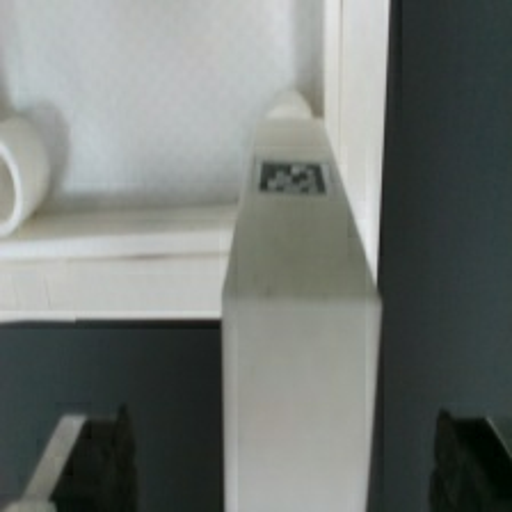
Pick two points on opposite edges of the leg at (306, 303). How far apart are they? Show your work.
Actual span ≈ 3.0 cm
Opposite edges: (222, 303), (378, 303)
Span in pixels = 378 - 222 = 156 px
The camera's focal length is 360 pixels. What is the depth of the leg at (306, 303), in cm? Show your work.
Distance = focal length · actual span / span in pixels = 360 · 3.0 / 156 = 6.9 cm
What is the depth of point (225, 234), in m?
0.197
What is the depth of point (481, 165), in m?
0.202
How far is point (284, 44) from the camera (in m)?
0.196
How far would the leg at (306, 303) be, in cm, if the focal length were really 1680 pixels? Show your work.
Distance = focal length · actual span / span in pixels = 1680 · 3.0 / 156 = 32.3 cm
